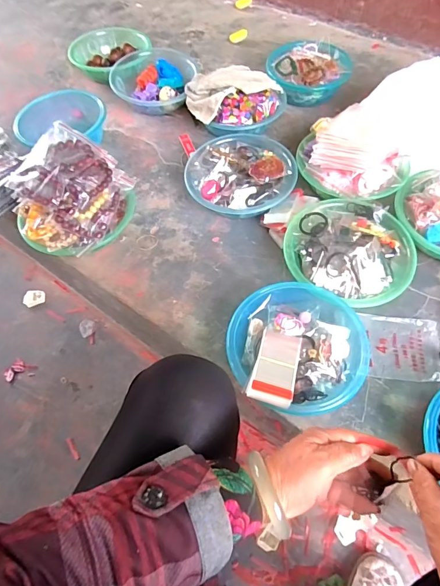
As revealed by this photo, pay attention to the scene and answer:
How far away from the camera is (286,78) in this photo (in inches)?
40.23

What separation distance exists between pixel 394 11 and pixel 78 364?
4.492ft

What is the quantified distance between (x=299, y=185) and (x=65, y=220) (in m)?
0.504

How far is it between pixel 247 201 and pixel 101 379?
51.2 centimetres

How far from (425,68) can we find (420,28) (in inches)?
12.56

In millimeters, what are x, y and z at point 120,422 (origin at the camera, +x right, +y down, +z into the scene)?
(-106, 139, 410)

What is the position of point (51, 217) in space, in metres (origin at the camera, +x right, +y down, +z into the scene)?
(-0.321, -0.145, 0.731)

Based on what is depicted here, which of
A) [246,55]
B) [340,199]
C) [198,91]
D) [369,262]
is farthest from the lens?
[246,55]

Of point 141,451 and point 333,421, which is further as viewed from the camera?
point 333,421

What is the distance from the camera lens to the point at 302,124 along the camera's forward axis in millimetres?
990

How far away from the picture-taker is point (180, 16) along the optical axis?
1.357 meters

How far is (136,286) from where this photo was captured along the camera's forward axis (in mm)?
771

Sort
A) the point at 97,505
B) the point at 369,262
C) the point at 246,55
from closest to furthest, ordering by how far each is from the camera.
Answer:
the point at 97,505 < the point at 369,262 < the point at 246,55

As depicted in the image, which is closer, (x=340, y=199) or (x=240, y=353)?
(x=240, y=353)

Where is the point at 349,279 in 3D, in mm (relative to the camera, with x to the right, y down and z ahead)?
(233, -24, 689)

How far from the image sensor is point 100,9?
141.3 centimetres

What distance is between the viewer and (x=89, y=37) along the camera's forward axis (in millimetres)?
1142

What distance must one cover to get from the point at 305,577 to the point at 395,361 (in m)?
0.410

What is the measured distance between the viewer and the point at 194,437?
0.383 metres

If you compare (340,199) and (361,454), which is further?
(340,199)

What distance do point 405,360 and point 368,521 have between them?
30.7 cm

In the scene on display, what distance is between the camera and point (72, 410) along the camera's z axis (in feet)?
2.730

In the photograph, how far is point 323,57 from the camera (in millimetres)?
1070
